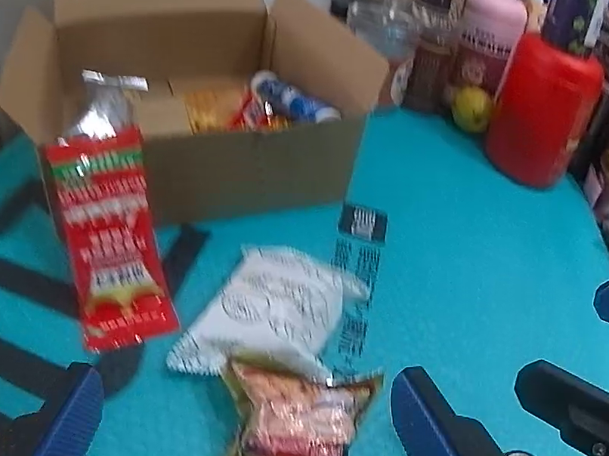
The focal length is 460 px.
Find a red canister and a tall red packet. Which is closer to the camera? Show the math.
Red canister: pixel (544, 116), depth: about 37.3 cm
Tall red packet: pixel (112, 240), depth: about 27.2 cm
Compare the depths: 27.2 < 37.3
Closer: tall red packet
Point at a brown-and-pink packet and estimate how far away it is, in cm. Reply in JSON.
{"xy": [286, 453], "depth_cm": 19.3}
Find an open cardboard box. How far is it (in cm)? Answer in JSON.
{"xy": [245, 164], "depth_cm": 31.2}
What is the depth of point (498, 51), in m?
0.450
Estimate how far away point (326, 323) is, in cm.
26.2
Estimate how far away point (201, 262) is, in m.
0.320
